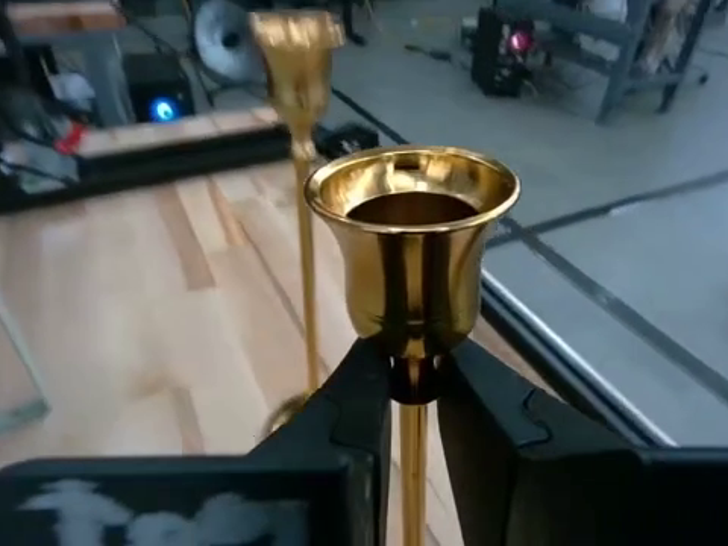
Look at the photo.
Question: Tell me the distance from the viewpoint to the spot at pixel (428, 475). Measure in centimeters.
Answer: about 29.6 cm

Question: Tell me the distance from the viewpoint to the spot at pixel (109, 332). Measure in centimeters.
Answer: about 38.3 cm

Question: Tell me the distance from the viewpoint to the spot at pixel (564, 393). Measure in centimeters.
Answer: about 34.4 cm

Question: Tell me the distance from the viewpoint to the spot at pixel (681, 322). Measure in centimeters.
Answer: about 169.4 cm

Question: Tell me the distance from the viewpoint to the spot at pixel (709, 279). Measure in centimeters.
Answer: about 188.7 cm

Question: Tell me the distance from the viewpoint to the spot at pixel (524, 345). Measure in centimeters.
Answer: about 37.4 cm

